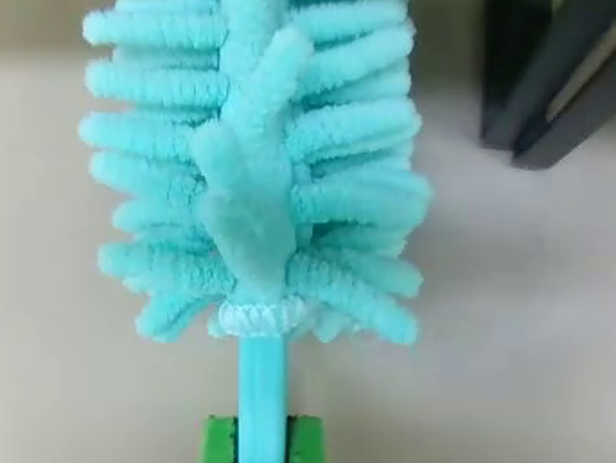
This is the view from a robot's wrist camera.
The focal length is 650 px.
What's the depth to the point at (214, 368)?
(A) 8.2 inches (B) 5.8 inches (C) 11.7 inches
A
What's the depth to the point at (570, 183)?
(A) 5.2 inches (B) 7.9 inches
B
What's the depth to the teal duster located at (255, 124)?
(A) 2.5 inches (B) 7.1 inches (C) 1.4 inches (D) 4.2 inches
D
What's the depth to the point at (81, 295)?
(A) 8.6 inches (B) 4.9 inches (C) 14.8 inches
A
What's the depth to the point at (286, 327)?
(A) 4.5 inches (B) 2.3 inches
A
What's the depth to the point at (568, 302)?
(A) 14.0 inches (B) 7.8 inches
B
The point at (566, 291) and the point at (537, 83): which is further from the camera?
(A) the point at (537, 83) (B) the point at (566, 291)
B
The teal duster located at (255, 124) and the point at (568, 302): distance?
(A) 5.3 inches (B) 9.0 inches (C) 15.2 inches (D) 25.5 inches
A
